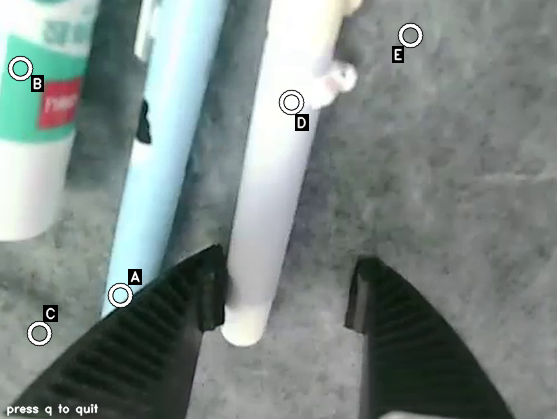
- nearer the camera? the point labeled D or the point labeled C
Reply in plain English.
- Pretty sure it's the point labeled D.
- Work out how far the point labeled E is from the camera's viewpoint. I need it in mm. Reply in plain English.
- 93 millimeters, roughly.
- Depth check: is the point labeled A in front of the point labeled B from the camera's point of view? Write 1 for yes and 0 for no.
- 0
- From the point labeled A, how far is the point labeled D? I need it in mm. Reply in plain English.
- approx 59 millimeters
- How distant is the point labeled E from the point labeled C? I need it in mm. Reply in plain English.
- About 113 millimeters, straight-line.
